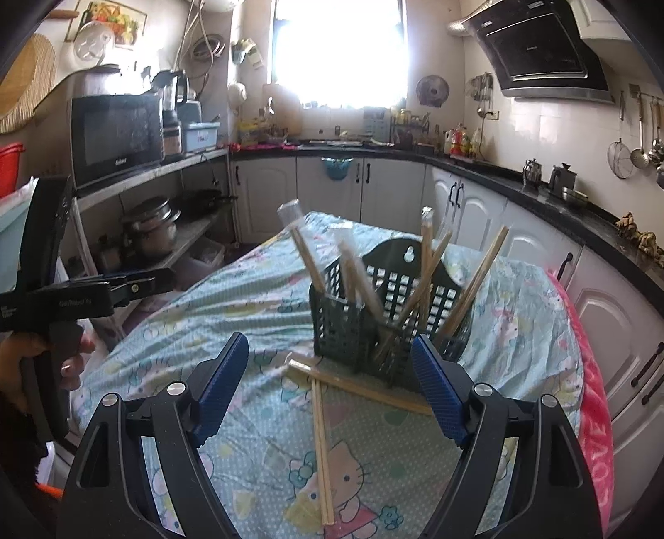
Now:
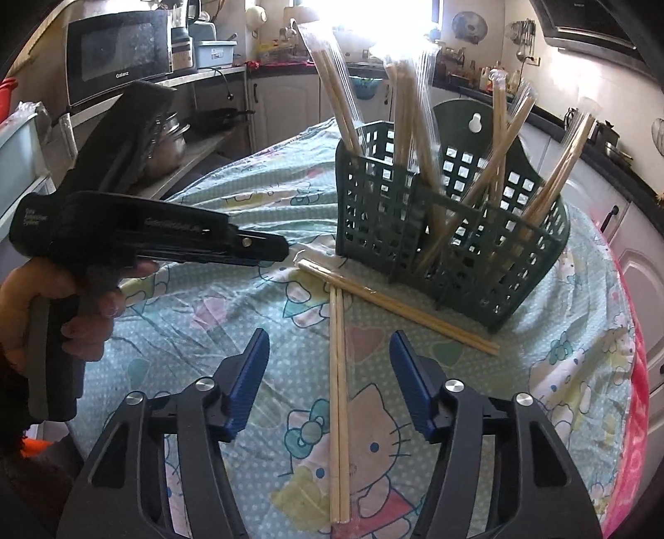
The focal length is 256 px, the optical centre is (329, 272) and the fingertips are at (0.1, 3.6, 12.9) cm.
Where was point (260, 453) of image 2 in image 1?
[274, 486]
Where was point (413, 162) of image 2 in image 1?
[359, 302]
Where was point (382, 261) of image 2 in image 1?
[347, 358]
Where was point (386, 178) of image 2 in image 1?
[343, 310]
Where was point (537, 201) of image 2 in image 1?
[458, 306]
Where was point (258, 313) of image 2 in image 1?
[264, 399]
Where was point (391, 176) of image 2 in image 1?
[346, 309]
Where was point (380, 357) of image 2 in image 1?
[347, 424]
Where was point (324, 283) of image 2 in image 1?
[307, 377]
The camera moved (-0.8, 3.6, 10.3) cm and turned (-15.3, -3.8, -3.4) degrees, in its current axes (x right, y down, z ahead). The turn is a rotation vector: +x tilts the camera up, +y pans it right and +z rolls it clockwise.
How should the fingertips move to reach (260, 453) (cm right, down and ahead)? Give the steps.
In image 1: (274, 486)
Lens distortion: too large to triangulate
Depth ~ 12.6 cm
Right of the camera ~ -4.4 cm
Down from the camera ~ 11.4 cm
Offset = (right, down, depth) - fingertips = (-4.4, 11.4, 12.6) - (0.1, 3.6, 12.9) = (-4.5, 7.8, -0.3) cm
Is that point where the fingertips would close? no
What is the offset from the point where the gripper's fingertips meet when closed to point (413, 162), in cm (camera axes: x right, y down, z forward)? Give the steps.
In image 1: (359, 302)
Lens distortion: too large to triangulate
Depth ~ 15.4 cm
Right of the camera ~ 5.6 cm
Down from the camera ~ -7.4 cm
Offset = (right, down, depth) - fingertips = (5.6, -7.4, 15.4) - (0.1, 3.6, 12.9) = (5.5, -11.0, 2.5) cm
Is that point where the fingertips would close? no
